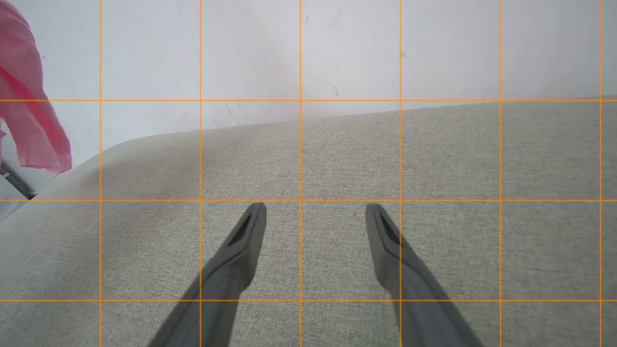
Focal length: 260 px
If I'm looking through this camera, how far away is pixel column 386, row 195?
0.20 metres
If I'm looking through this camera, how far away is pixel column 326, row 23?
0.44 metres
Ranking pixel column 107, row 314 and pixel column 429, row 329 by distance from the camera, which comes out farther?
pixel column 107, row 314
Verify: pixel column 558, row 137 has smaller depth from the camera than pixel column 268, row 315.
no
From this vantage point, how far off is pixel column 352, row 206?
0.20 metres
